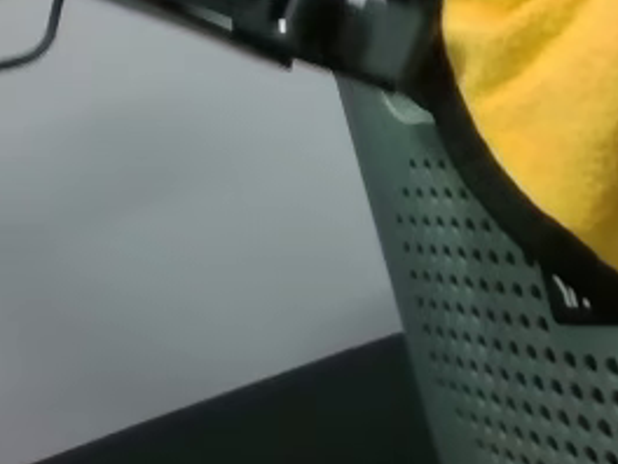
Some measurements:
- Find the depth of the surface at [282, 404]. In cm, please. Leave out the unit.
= 76.7
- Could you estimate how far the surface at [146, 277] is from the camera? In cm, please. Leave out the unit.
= 78.0
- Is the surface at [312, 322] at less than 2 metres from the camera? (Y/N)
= Y
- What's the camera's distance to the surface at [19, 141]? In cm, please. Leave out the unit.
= 74.6
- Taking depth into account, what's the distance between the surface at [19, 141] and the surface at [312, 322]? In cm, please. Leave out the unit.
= 19.8
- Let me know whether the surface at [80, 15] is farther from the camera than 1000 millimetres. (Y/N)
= N
